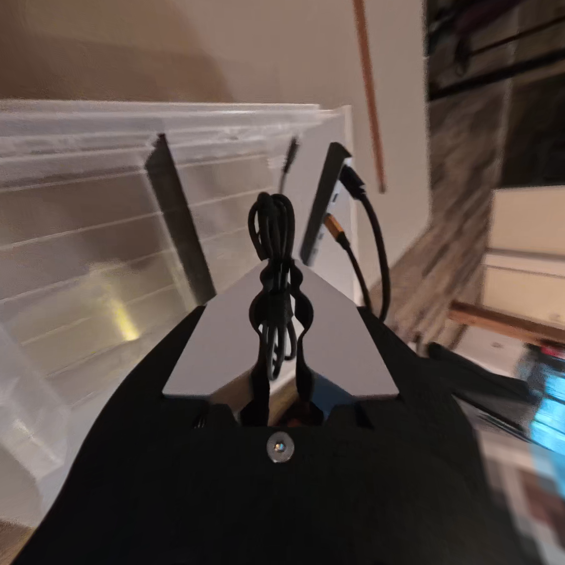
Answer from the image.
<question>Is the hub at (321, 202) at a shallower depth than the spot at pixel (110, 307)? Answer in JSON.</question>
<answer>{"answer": true}</answer>
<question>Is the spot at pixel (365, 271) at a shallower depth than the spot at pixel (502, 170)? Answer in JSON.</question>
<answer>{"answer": true}</answer>
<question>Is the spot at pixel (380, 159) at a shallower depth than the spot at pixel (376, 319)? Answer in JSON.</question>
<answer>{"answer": false}</answer>
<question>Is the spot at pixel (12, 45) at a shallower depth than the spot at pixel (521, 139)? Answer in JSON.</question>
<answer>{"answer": true}</answer>
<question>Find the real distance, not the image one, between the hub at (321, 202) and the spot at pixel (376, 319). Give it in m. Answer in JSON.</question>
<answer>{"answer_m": 0.099}</answer>
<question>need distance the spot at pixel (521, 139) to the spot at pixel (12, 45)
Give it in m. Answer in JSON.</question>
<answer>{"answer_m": 4.139}</answer>
